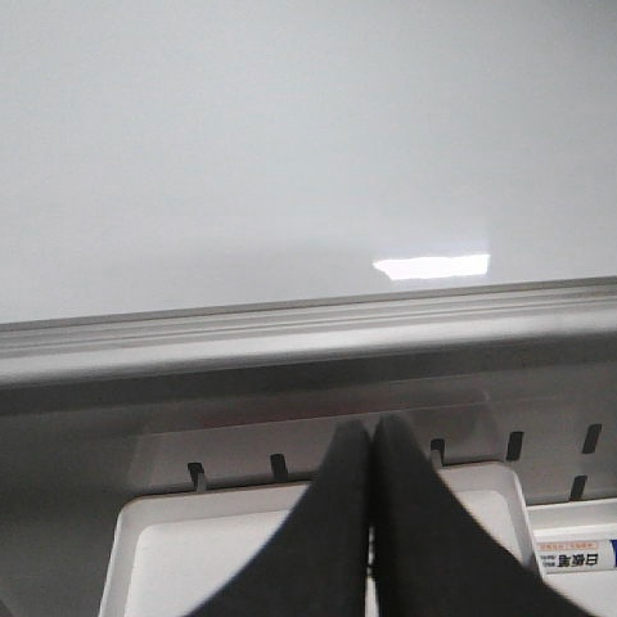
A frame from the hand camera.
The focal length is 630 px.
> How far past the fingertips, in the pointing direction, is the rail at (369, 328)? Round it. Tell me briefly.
10 cm more.
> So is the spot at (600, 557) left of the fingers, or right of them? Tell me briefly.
right
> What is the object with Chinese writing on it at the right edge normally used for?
It is used for writing on a whiteboard.
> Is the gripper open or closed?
Closed, or very nearly
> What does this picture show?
A dark gripper points toward white trays hanging below the silver edge of a glossy white board, with a marker partly visible in the tray on the right.
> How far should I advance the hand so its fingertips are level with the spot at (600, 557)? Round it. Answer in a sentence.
That'd be 17 cm.
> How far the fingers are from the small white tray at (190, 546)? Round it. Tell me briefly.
About 24 cm.
